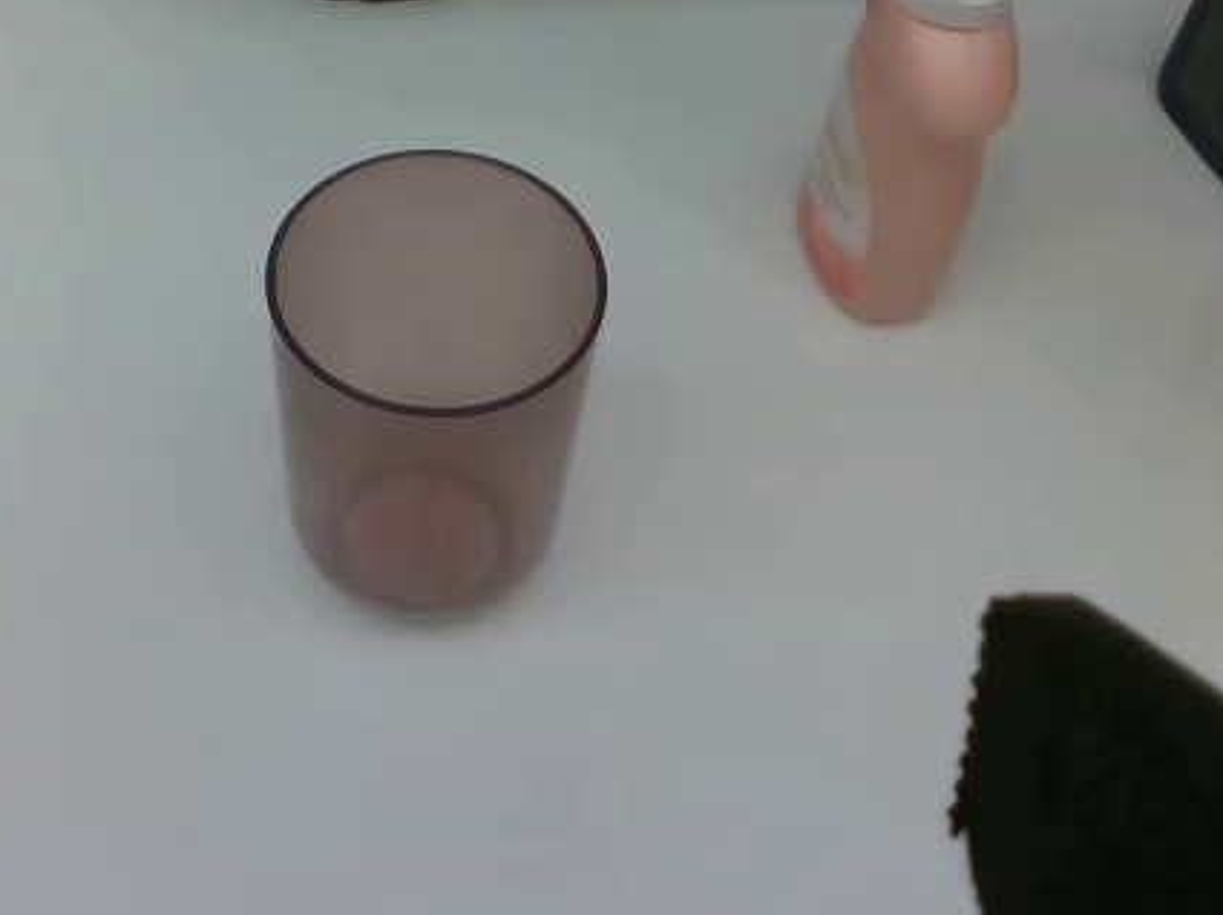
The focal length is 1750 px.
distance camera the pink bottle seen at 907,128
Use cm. about 42.5 cm
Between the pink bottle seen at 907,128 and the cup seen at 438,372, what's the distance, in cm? about 12.8 cm
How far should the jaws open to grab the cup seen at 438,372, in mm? about 62 mm
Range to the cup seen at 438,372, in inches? about 16.3 in
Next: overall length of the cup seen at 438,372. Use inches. about 4.3 in
